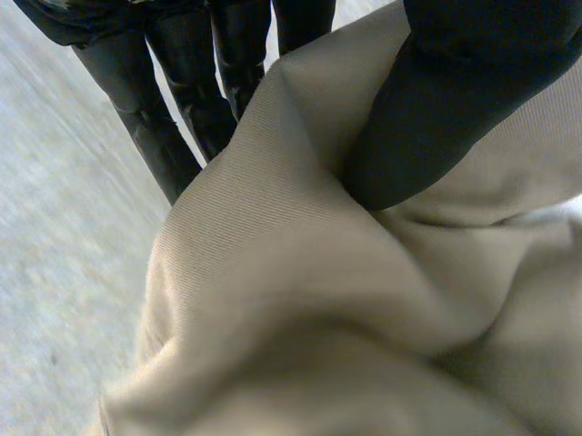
[request] What's the as-the-crow-flies distance from the point at (99,356) to the point at (72,391)? In cm, please.
[reply] 4.7
[request] From the point at (81,114), how far is the point at (107,376)? In cm, please.
[reply] 34.5
[request] The point at (107,376) — depth? In cm, please.
[reply] 45.0
[request] Find out if the point at (95,399) is farther than 90 centimetres from the camera
[reply] no
[request] Along the viewing direction, how far away is the point at (99,356)? In cm, please.
[reply] 44.9
[request] How far is the point at (53,54) from where the picture was taken? In cm, please.
[reply] 47.0
